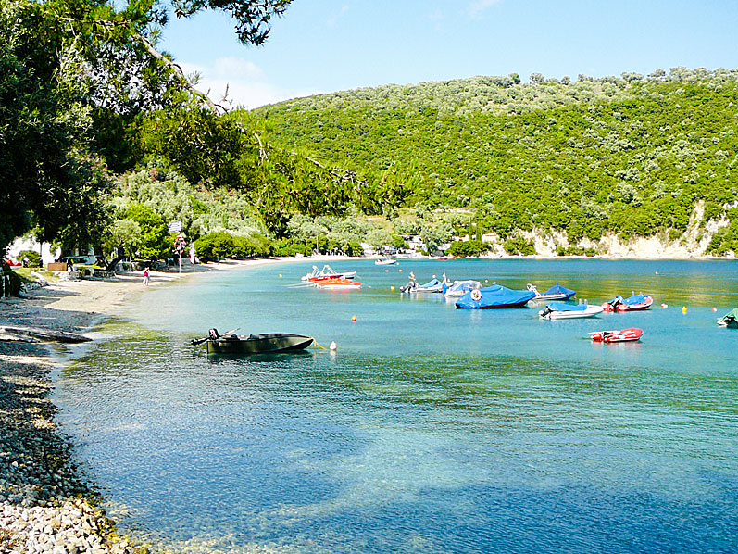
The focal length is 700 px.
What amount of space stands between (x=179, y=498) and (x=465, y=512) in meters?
5.49

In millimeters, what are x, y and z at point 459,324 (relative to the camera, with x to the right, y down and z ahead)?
(5935, 3118, 45457)

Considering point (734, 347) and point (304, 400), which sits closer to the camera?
point (304, 400)

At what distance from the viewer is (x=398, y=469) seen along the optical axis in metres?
15.6

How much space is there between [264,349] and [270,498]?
1675cm

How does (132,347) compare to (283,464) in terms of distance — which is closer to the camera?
(283,464)

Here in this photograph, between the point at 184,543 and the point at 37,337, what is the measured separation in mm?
21412

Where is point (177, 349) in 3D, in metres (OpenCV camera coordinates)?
(-8.70, 3.30, 31.58)

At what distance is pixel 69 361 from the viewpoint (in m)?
26.6

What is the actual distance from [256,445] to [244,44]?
31.7 ft

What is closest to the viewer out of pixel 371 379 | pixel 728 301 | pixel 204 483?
pixel 204 483

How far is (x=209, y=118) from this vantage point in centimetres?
1295

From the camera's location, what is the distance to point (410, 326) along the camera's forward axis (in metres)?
43.9

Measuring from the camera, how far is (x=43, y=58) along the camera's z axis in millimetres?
15304

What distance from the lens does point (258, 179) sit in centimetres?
1252

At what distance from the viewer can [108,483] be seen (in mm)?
13846

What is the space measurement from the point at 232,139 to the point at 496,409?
12714mm

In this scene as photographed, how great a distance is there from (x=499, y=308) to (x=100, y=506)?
152 feet

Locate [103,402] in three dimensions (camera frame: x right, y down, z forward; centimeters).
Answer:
(-795, 375, 2081)

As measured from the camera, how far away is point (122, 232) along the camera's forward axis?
248 ft

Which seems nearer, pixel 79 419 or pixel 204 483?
pixel 204 483

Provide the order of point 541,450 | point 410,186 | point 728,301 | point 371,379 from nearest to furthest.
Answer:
point 410,186
point 541,450
point 371,379
point 728,301

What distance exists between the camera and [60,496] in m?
12.3
